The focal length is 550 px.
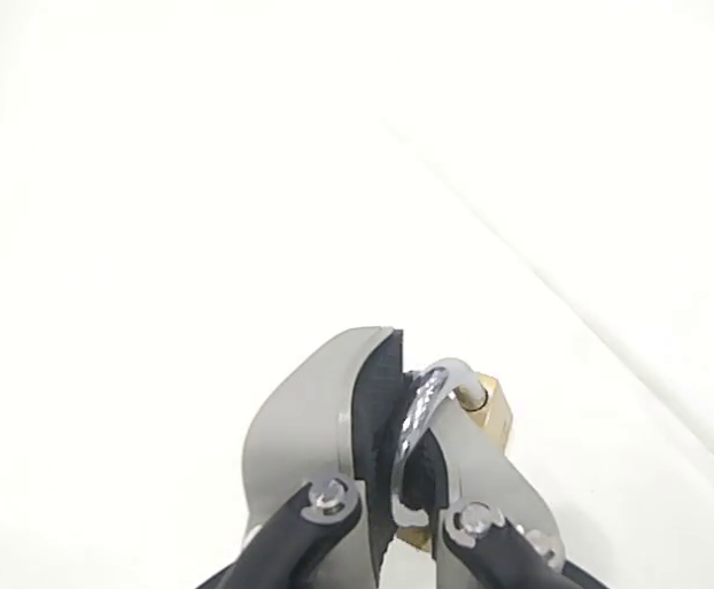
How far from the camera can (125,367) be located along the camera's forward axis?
0.660ft

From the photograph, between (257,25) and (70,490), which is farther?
(257,25)

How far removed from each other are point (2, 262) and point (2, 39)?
12.2 centimetres

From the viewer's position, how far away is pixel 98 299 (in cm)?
21.5

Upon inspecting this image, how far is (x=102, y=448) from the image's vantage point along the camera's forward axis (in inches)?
7.51

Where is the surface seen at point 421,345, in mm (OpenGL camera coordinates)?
(22, -17, -184)

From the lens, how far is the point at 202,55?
255 millimetres

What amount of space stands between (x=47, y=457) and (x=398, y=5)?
22.4 cm

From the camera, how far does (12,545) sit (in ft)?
0.601

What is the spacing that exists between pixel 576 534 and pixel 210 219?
171 mm

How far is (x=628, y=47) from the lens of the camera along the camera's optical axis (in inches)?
8.55

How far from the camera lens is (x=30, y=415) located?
0.201 meters

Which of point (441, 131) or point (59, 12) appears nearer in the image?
point (441, 131)

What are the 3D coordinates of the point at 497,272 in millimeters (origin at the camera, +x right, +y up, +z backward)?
(49, 8, -189)

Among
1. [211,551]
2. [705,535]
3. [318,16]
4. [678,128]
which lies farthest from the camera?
[318,16]

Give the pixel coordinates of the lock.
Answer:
[495, 411]

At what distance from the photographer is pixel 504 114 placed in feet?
0.704

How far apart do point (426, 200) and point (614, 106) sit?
0.080 meters
